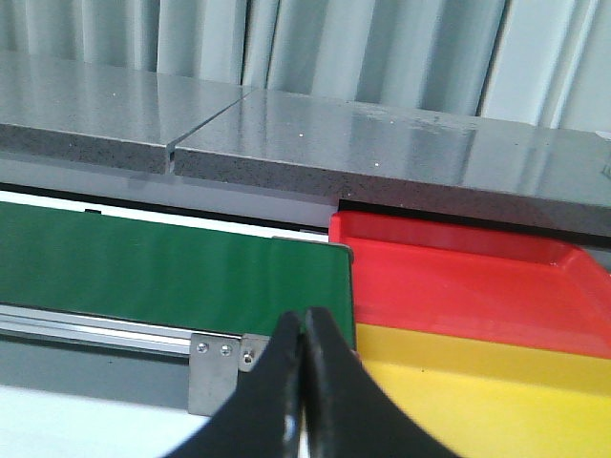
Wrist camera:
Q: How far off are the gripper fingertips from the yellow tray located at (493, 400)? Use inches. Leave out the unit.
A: 12.6
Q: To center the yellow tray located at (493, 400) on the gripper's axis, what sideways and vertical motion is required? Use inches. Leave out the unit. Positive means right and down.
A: (5.8, 7.8)
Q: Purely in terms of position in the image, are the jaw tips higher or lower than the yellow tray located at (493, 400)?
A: higher
